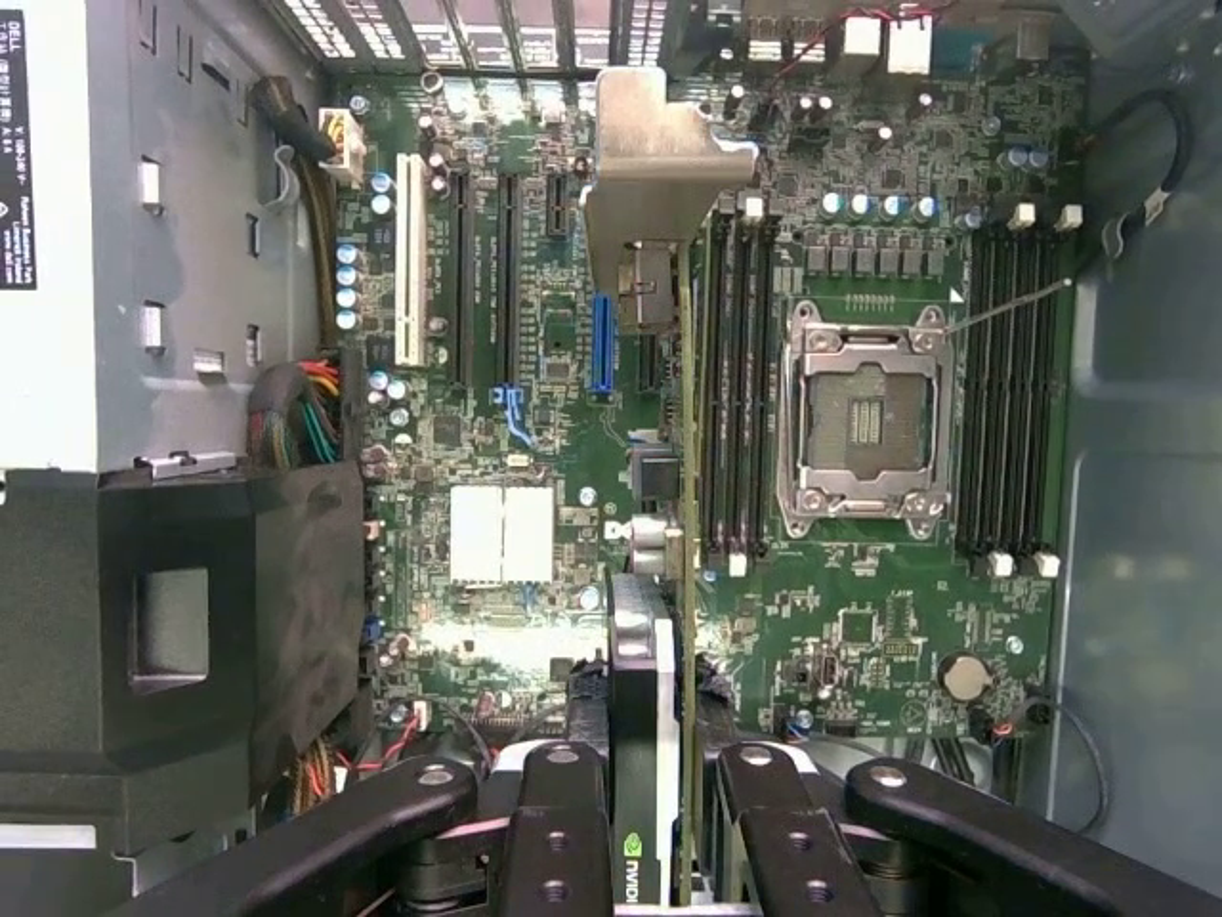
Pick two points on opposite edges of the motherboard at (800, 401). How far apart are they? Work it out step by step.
Actual span ≈ 30.7 cm
Edges: (364, 411), (1063, 396)
Span in the image = √((1063 − 364)² + (411 − 396)²) = 699 px
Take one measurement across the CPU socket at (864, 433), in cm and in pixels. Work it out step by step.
Actual span ≈ 8.4 cm
Edges: (863, 517), (866, 324)
Span in the image = √((866 − 863)² + (517 − 324)²) = 193 px
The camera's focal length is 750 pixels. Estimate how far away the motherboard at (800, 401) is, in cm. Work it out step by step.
Depth = focal length × actual span ÷ span in the image = 750 × 30.7 ÷ 699 = 32.9 cm
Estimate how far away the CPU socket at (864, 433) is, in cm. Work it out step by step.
Depth = focal length × actual span ÷ span in the image = 750 × 8.4 ÷ 193 = 32.6 cm
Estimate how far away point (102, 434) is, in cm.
18.4
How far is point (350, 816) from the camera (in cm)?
8.8
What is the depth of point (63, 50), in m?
0.176
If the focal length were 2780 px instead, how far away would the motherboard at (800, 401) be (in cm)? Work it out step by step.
Depth = focal length × actual span ÷ span in the image = 2780 × 30.7 ÷ 699 = 122.1 cm
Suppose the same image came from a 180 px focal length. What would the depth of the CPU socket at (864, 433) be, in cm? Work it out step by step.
Depth = focal length × actual span ÷ span in the image = 180 × 8.4 ÷ 193 = 7.8 cm
